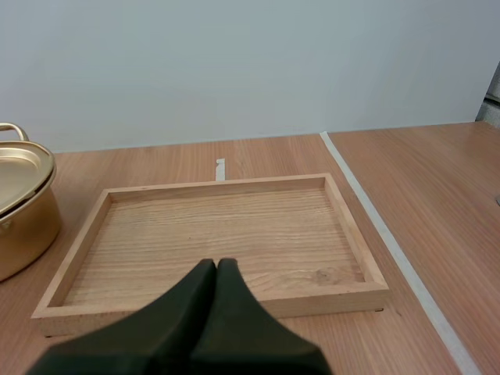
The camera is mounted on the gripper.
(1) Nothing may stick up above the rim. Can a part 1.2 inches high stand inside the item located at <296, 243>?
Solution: No.
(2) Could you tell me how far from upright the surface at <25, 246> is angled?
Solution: 11°.
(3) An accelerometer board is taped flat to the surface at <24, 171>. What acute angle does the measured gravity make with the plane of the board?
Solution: 85°.
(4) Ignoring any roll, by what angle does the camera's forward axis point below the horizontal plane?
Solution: 35°.
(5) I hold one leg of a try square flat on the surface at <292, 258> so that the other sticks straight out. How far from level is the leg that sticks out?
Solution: 90°.
